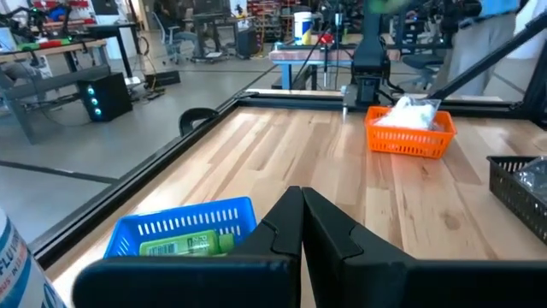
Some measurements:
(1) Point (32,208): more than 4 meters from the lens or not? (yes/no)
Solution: No
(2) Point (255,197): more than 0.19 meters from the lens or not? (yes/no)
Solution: Yes
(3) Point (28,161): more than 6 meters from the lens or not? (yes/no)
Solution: No
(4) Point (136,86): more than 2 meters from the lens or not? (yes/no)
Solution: Yes
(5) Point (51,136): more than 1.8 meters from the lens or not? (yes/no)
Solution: Yes
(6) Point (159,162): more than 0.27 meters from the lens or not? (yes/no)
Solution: Yes
